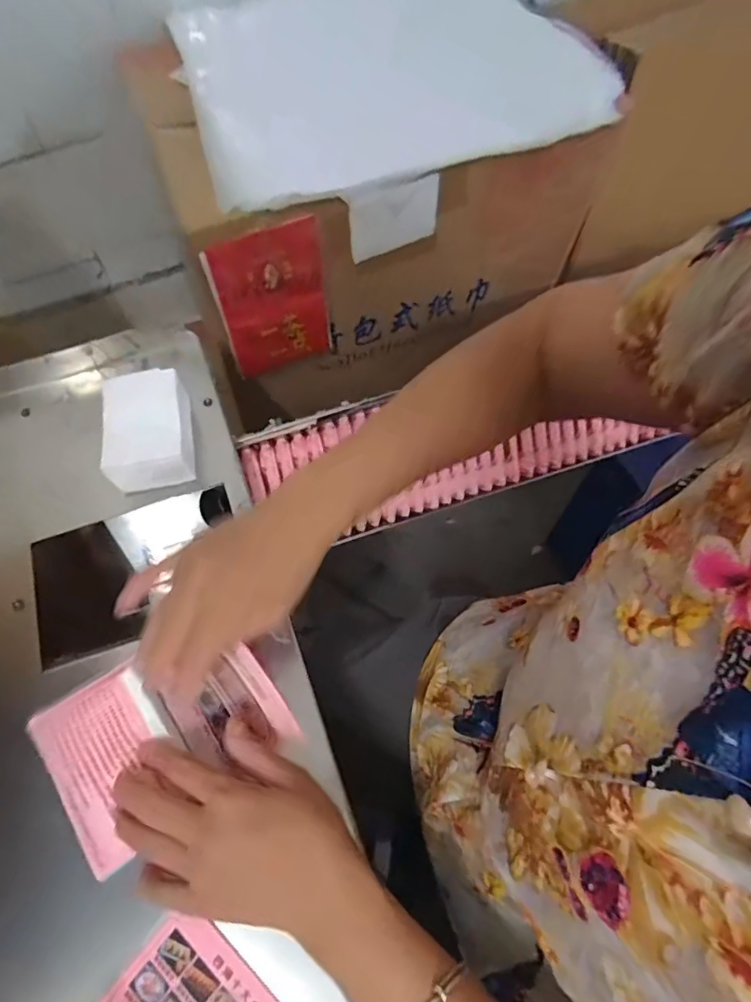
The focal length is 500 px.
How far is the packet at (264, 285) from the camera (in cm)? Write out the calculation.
Edges: (254, 229), (299, 360)
Actual size: about 16.2 cm
Size in the image = sqrt((299 - 254)^2 + (360 - 229)^2) = 139 px
Depth = focal length * actual size / size in the image = 500 * 16.2 / 139 = 58.3 cm
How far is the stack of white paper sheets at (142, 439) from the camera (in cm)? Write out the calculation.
Edges: (148, 370), (148, 491)
Actual size: about 10.9 cm
Size in the image = 491 - 370 = 121 px
Depth = focal length * actual size / size in the image = 500 * 10.9 / 121 = 45.0 cm
